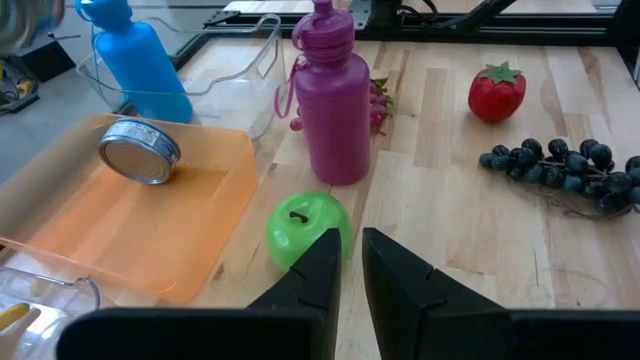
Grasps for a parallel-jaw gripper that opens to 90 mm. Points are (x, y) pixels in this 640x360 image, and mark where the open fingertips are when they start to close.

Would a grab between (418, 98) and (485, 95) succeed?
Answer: No

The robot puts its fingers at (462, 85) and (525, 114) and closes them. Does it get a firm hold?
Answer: Yes

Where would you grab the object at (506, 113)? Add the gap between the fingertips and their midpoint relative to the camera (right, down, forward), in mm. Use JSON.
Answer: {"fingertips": [[461, 90], [530, 104]], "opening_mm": 84, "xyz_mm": [220, -110, 412]}

